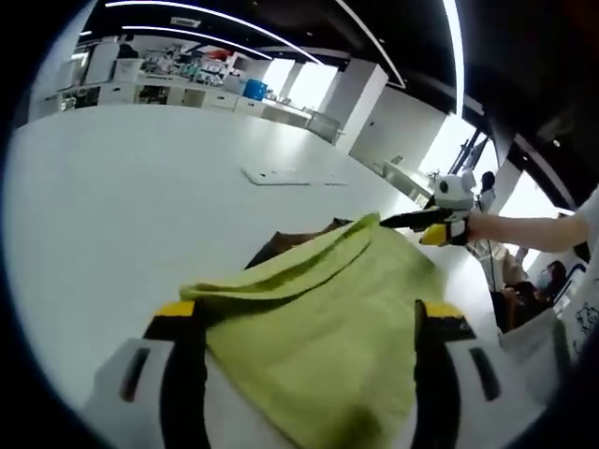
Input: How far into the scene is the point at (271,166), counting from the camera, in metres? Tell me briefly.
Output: In camera coordinates, the point at (271,166) has a depth of 0.384 metres.
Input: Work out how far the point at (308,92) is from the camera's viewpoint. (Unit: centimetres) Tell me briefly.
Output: Seen from the camera, the point at (308,92) lies at a depth of 508.4 centimetres.
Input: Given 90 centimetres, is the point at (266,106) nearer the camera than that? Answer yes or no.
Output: No.
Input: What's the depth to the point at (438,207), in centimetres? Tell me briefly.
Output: The point at (438,207) sits 32.5 centimetres from the camera.
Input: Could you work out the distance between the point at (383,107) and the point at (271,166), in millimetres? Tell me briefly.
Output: Straight-line distance, the point at (383,107) to the point at (271,166): 5509 millimetres.
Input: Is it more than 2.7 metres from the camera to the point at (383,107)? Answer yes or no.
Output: Yes.
